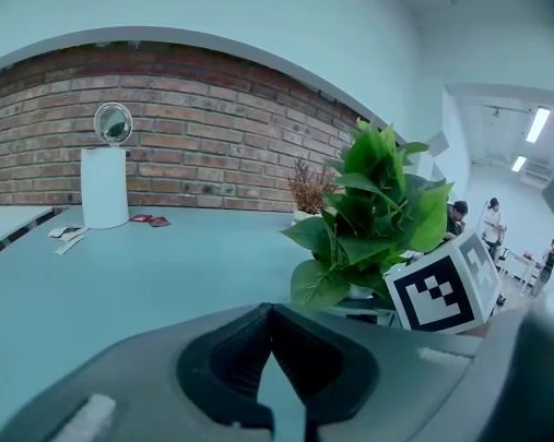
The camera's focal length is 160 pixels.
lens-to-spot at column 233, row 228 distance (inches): 20.1
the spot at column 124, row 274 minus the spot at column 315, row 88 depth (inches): -20.0
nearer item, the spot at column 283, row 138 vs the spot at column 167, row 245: spot at column 167, row 245
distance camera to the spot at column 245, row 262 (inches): 13.5
